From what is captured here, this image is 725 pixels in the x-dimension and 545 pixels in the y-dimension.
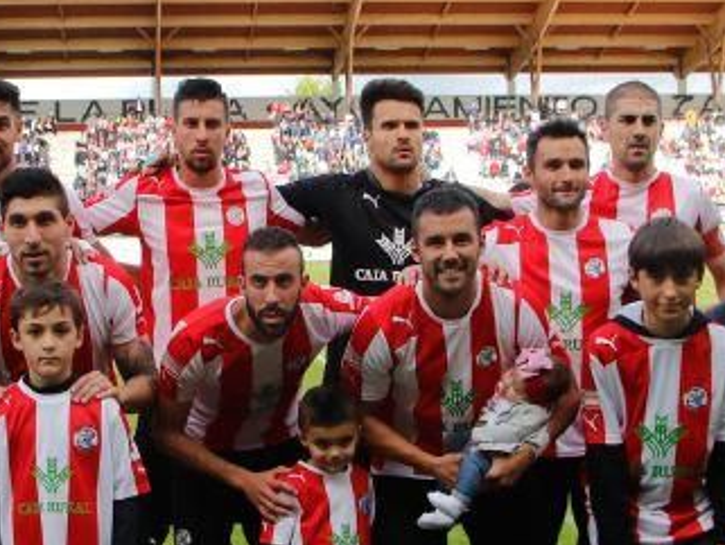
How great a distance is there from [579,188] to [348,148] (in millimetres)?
35058

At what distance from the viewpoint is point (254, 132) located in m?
42.8

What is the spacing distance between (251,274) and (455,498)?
0.94 metres

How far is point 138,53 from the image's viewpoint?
1573 inches

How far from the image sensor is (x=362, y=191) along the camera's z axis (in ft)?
16.5

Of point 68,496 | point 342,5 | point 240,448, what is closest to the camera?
point 68,496

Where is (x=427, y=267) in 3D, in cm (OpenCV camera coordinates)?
(20, -2, 413)

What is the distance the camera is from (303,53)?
40666mm

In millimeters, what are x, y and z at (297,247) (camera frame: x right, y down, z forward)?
(-218, -82, 4168)

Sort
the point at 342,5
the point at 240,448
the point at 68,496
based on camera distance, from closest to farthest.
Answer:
the point at 68,496 → the point at 240,448 → the point at 342,5

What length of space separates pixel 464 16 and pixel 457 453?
3627 cm

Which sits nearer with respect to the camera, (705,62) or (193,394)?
(193,394)

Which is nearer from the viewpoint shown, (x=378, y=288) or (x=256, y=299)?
(x=256, y=299)

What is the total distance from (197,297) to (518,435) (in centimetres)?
170

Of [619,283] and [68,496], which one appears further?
[619,283]

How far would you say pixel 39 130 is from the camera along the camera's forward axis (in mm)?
41030

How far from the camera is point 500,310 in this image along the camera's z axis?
444 cm

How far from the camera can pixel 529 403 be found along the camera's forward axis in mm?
4217

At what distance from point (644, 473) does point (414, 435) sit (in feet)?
2.51

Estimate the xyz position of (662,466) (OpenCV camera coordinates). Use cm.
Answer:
(93, 61, 419)

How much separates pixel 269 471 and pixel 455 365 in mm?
729

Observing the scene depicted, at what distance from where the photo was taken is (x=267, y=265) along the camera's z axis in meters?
4.01

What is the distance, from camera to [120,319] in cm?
441
